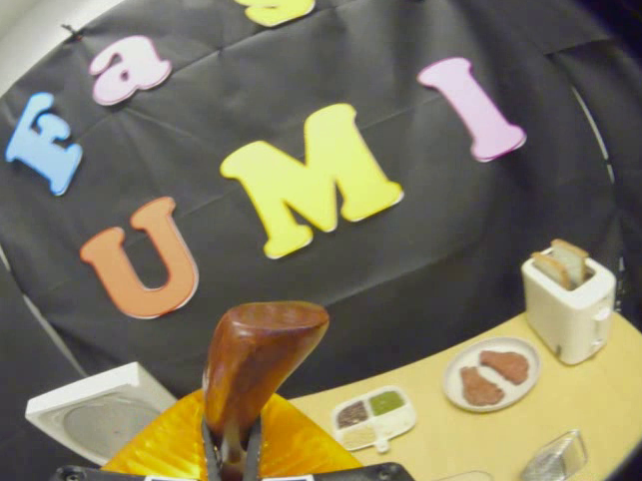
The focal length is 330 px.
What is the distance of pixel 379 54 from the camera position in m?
0.70

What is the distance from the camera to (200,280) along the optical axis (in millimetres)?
744

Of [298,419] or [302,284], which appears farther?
[302,284]

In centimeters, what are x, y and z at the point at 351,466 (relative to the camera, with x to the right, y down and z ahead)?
(1.6, 7.5, 7.4)

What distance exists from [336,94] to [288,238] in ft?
1.39

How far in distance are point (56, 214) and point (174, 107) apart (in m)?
0.47

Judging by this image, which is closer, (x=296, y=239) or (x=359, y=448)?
(x=359, y=448)

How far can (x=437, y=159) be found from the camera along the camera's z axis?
734 mm

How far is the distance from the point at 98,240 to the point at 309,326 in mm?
838

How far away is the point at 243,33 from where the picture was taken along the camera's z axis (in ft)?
2.22

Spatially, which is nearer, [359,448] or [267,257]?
[359,448]

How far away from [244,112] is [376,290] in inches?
22.86

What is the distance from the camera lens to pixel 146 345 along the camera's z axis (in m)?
0.74

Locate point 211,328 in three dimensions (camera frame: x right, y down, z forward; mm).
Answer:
(-273, 257, 756)

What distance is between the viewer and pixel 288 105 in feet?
2.35

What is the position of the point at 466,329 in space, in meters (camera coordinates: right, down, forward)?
(0.421, 0.258, 0.794)

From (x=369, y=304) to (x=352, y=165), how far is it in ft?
1.23

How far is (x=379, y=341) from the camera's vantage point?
782mm

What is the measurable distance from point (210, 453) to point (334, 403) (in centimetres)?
70.1

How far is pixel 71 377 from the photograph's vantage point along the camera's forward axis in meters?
0.64

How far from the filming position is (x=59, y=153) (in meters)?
0.64
